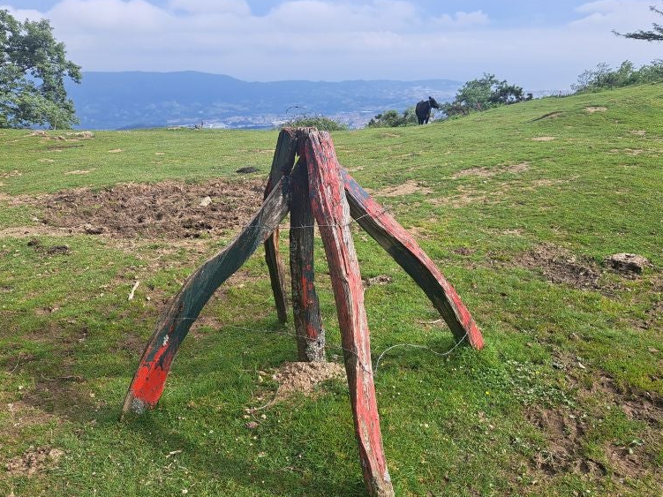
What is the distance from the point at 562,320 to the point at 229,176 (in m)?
11.7

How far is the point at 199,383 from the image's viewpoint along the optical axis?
4.66 meters

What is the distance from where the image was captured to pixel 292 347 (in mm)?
5204

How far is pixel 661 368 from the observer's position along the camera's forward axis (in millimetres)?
4550

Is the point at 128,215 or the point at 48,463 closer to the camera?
the point at 48,463

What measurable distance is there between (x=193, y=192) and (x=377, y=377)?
960cm

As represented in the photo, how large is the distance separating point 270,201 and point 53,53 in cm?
4302

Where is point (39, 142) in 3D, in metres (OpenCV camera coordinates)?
(-14.84, -5.36, 22.40)

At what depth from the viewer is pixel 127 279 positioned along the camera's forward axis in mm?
7428

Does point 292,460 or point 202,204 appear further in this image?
point 202,204

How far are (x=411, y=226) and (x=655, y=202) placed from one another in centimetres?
510

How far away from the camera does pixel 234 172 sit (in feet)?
49.8

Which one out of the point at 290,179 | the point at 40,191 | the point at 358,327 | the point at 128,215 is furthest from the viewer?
the point at 40,191

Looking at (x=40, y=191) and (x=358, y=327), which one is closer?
(x=358, y=327)

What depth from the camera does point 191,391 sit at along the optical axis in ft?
14.8

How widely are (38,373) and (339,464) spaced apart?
147 inches

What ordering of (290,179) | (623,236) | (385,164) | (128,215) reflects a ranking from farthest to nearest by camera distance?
(385,164)
(128,215)
(623,236)
(290,179)

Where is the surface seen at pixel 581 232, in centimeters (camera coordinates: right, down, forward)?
(479, -30, 822)

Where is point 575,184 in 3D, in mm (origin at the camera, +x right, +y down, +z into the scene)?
(6010, -1560, 10632)

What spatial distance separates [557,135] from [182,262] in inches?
577

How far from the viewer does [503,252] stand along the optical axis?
25.6 feet

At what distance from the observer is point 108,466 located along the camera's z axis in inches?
143

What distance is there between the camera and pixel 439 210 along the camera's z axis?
405 inches
